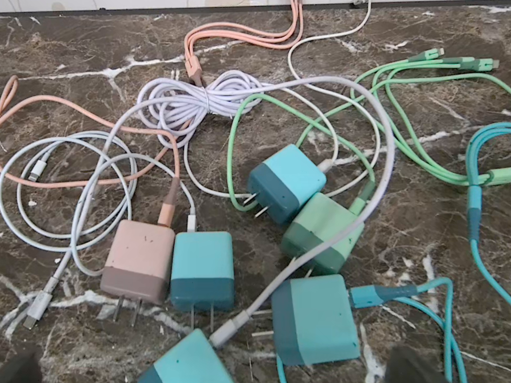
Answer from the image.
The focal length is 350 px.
<question>Which horizontal direction, as seen in the wrist camera image, should the teal plug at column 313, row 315 be moved so it's aligned with the gripper?
A) left
B) right</question>
<answer>A)</answer>
<question>What should the robot do to move the teal charger at column 201, row 288 to where the teal plug at column 313, row 315 is? Give the distances along the camera's left/right, up/down and forward/back.
A) 6.6 centimetres left, 0.7 centimetres down and 2.1 centimetres back
B) 6.6 centimetres right, 0.7 centimetres down and 2.1 centimetres back</question>
<answer>B)</answer>
